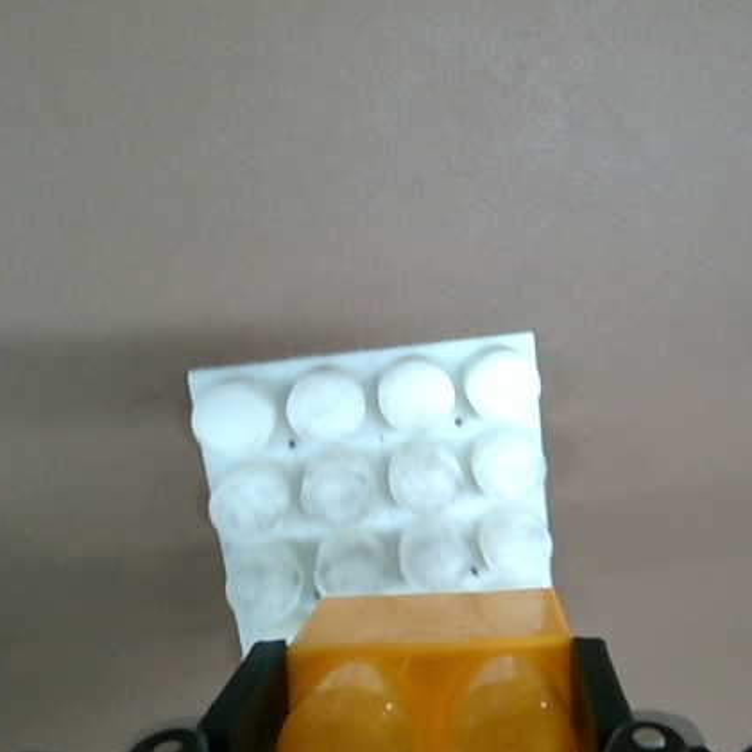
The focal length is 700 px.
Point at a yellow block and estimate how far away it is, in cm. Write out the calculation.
Location: (430, 686)
Edge pixels: (290, 709), (568, 699)
Size in pixels = sqrt((568 - 290)^2 + (709 - 699)^2) = 278 px
Physical size: about 5.6 cm
Depth = focal length * physical size / size in pixels = 700 * 5.6 / 278 = 14.1 cm
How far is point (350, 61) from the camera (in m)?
0.238
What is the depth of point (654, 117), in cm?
26.0
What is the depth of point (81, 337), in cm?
24.3
